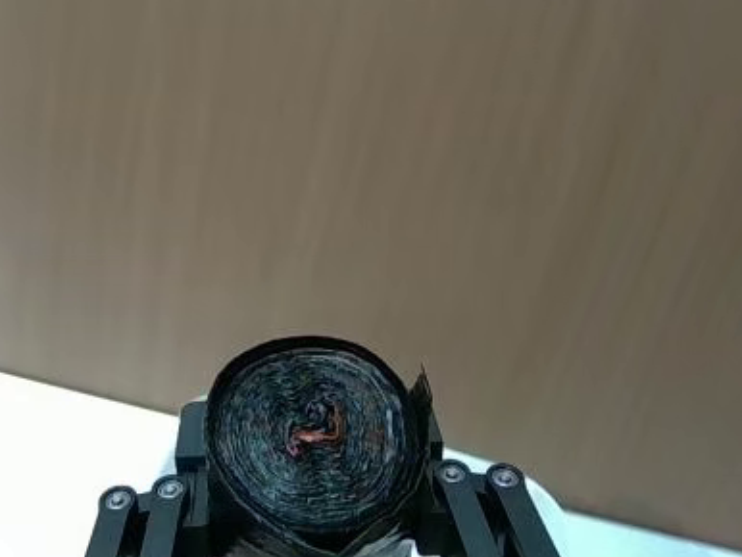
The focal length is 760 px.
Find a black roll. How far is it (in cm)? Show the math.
Position in the image: (316, 427)
Edges: (209, 467), (428, 455)
Size in pixels = sqrt((428 - 209)**2 + (467 - 455)**2) = 219 px
Actual size ~ 3.8 cm
Distance = focal length * actual size / size in pixels = 760 * 3.8 / 219 = 13.2 cm
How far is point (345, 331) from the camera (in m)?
0.506
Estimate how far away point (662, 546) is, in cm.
52.1
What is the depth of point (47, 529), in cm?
43.9
